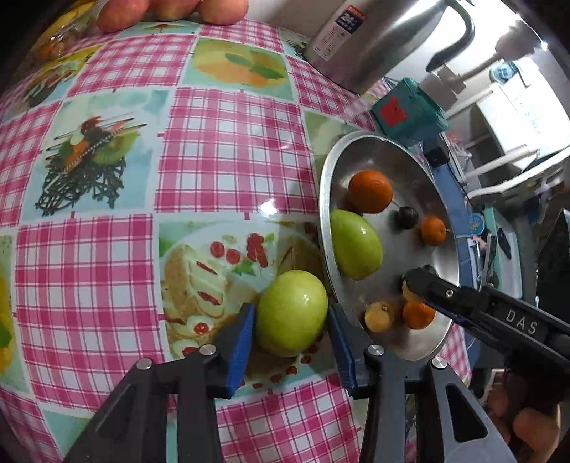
Depth of the steel bowl at (x=323, y=199) from the viewer? -> 0.134 meters
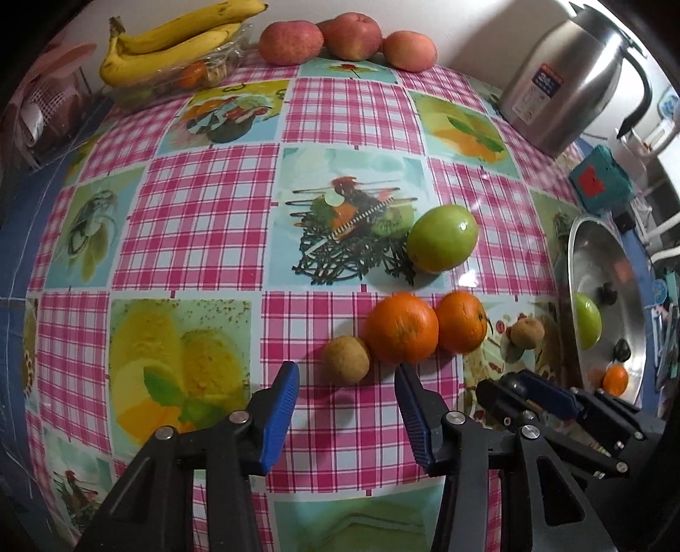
Depth of pixel (x=161, y=247) from the viewer? -> 0.150 meters
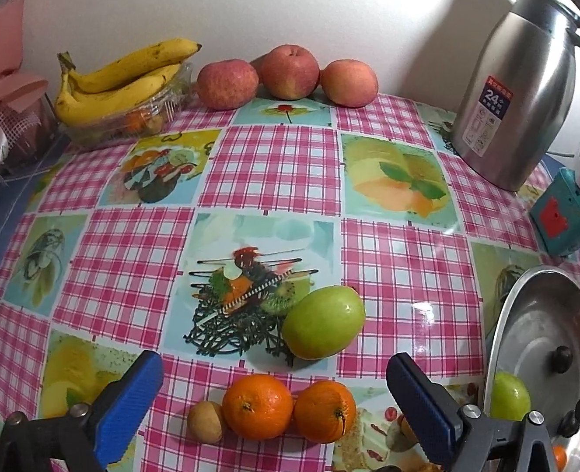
Depth of the green apple at (x=322, y=322) from the viewer? -> 0.139 meters
